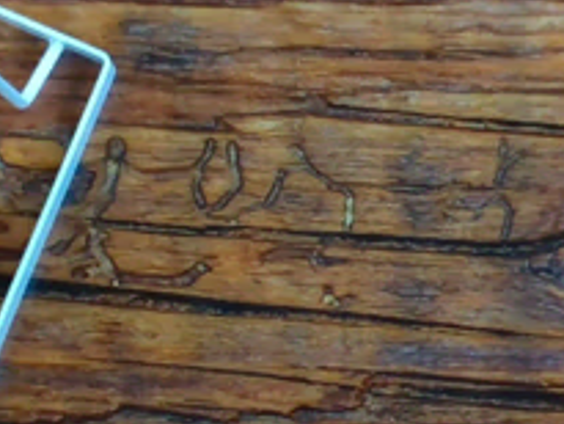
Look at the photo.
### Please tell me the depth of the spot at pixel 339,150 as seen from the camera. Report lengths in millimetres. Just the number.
448

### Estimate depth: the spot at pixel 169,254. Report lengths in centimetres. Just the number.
44.5

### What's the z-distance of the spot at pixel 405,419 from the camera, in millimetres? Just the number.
440

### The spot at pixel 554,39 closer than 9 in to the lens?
no

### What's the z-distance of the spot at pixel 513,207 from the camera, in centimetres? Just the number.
44.6

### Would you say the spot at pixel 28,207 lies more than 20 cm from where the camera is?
yes

